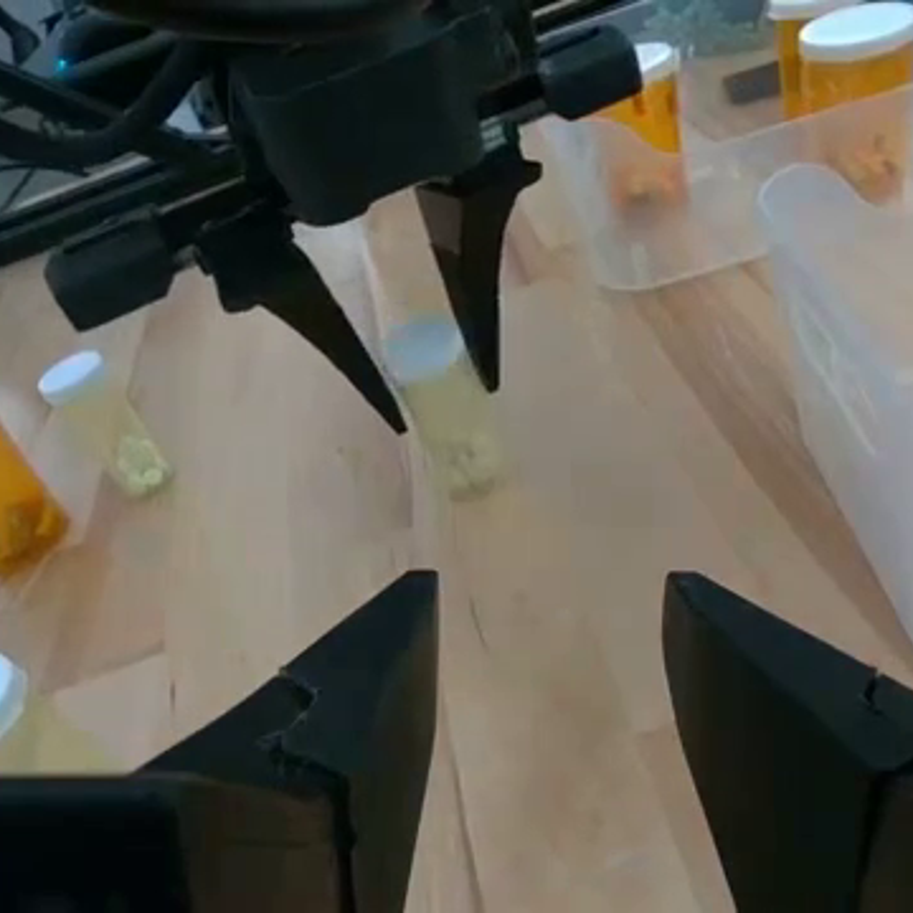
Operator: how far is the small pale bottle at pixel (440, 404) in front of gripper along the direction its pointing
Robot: 16.0 centimeters
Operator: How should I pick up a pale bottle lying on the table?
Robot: Close the fingers gently around the sides of its body so it doesn't roll or get crushed.
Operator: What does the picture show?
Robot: Black robot grippers work over a wooden surface with pale and orange white-lidded bottles and clear plastic bins.
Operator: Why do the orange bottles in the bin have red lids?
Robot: They don't; the lids on those orange bottles are white.
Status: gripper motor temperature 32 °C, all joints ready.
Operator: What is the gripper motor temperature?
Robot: 32 °C
